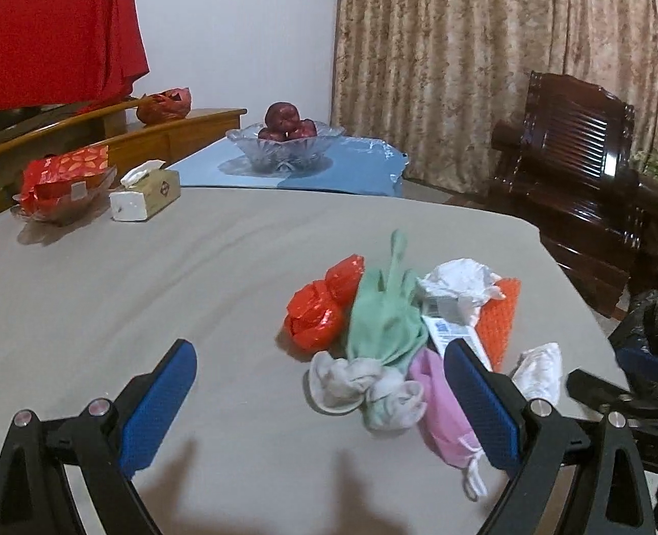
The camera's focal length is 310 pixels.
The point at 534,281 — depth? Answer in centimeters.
35.0
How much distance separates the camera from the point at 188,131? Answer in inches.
46.5
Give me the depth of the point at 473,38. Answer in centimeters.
152.5
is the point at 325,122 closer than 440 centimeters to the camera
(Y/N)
Y.
